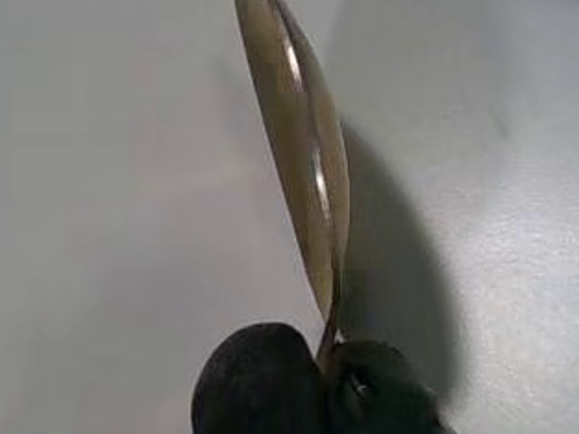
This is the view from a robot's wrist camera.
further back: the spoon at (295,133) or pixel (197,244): Pixel (197,244)
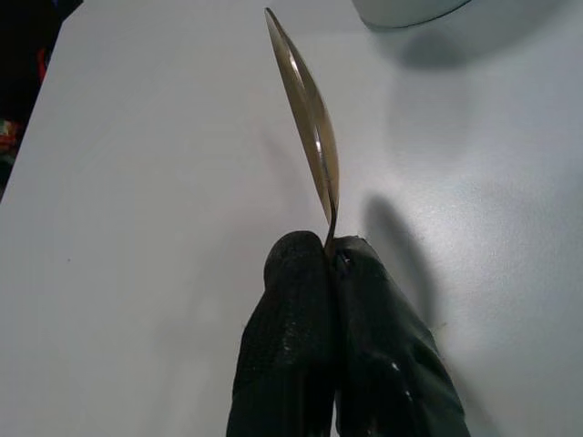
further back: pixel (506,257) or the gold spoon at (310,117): Pixel (506,257)
